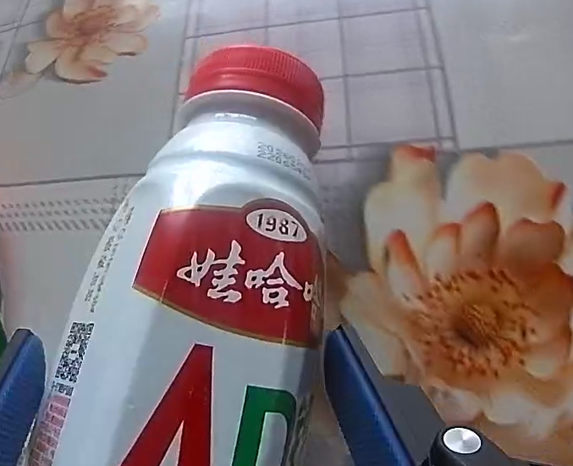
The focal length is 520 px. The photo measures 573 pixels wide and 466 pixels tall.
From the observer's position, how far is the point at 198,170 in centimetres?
11.0

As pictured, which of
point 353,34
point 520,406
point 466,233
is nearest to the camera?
point 520,406

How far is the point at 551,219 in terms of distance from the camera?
0.150 m

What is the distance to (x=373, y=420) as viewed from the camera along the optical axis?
0.089 m

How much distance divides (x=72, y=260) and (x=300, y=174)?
0.103m

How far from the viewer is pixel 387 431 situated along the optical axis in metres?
0.084

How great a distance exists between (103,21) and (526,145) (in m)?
0.190

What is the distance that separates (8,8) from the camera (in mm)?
245

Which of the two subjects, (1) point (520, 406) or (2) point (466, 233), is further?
(2) point (466, 233)

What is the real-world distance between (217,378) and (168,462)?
0.018 m

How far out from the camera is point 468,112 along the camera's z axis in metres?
0.168

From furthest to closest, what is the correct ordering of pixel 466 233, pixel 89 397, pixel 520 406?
pixel 466 233 → pixel 520 406 → pixel 89 397

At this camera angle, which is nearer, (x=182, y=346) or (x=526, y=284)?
(x=182, y=346)

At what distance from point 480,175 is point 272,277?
9.1 centimetres

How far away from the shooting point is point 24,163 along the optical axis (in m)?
0.200

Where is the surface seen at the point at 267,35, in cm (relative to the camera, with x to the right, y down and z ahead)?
(-0.6, -7.8, 19.7)

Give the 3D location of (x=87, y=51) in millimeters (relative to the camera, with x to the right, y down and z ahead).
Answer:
(-89, -84, 216)

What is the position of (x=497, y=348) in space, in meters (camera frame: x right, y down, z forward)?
(0.062, 0.033, 0.141)

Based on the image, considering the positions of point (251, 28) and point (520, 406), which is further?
point (251, 28)

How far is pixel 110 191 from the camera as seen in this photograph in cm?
18.6

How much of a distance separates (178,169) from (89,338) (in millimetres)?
41

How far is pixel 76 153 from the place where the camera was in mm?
196

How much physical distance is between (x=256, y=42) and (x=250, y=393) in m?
0.147
